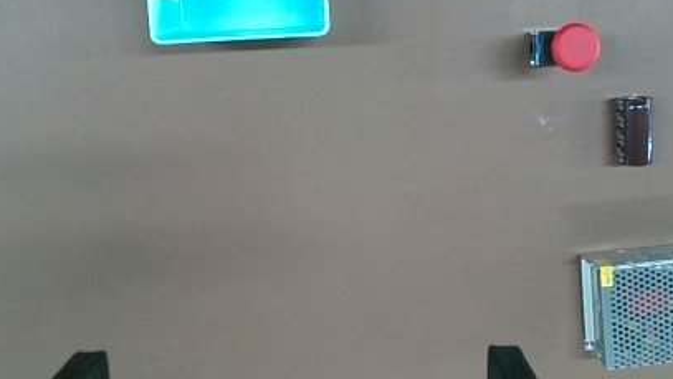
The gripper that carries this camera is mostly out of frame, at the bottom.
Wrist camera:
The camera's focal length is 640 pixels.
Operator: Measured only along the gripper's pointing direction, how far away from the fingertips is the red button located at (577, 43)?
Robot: Estimated 351 mm.
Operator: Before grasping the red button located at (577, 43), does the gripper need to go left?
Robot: Nope
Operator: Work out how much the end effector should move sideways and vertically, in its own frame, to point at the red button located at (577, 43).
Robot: You'd move 196 mm to the right and 93 mm up.
